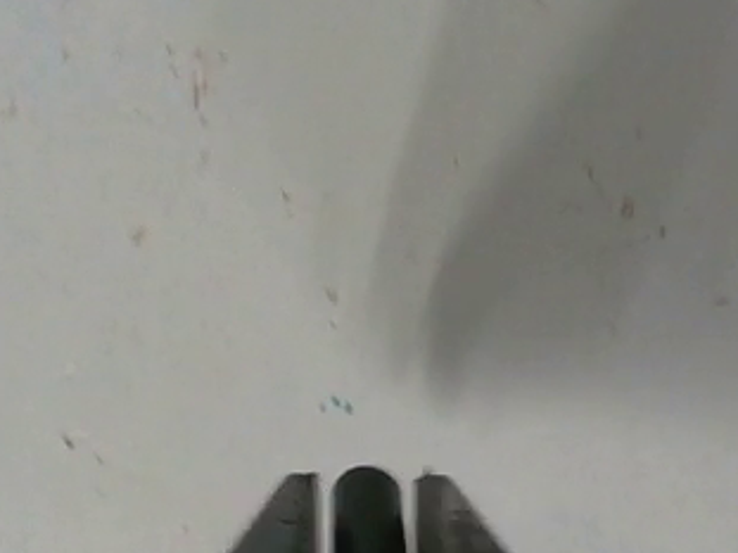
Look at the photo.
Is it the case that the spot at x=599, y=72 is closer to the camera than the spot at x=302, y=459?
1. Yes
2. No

1.

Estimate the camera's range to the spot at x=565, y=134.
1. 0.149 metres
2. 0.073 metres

1.

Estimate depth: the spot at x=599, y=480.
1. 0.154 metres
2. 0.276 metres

1.

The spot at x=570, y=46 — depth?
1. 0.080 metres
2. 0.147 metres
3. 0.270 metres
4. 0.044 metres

2.

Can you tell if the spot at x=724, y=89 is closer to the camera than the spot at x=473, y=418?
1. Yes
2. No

1.

